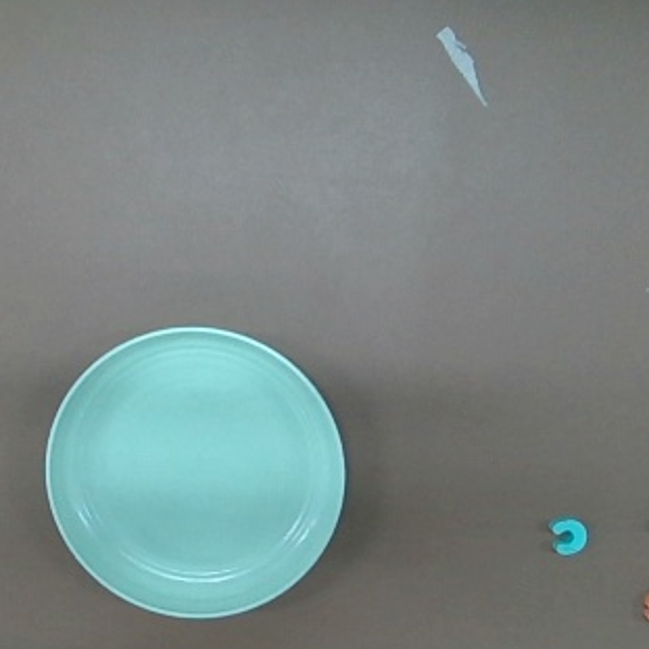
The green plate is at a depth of 0.549 m.
